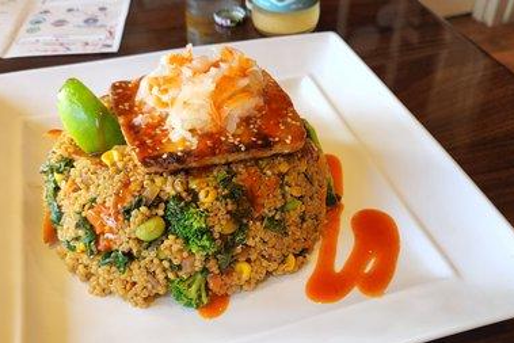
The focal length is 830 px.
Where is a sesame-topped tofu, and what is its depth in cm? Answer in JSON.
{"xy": [205, 113], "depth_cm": 39.5}
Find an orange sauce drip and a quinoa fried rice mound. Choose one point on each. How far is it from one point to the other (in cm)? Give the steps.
Orange sauce drip: pixel (361, 256), depth ~ 42.6 cm
Quinoa fried rice mound: pixel (182, 221), depth ~ 39.6 cm
Difference across the image ~ 9.1 cm
Depth difference = 42.6 - 39.6 = 3.0 cm
Total distance = sqrt(difference across the image**2 + depth difference**2) = sqrt(9.1**2 + 3.0**2) = 9.6 cm
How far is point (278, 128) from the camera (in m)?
0.410
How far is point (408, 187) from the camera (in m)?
0.449
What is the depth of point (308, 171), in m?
0.429
